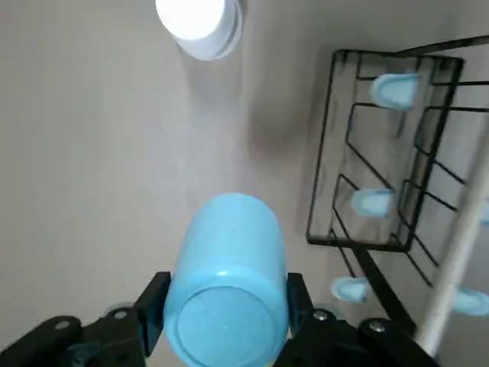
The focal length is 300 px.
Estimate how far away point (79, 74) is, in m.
0.34
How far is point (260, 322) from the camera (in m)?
0.13
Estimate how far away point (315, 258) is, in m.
0.40
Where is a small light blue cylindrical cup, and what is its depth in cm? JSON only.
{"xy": [226, 319], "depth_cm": 12.7}
